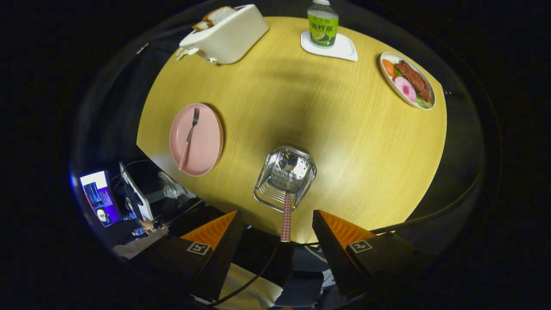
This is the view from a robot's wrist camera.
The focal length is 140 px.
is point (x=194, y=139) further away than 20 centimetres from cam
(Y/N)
Y
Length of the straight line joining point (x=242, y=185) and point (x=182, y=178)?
~22.5 centimetres
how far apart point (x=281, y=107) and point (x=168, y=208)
Close to 117.9 centimetres.
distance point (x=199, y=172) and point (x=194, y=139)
Roughly 10.7 centimetres.
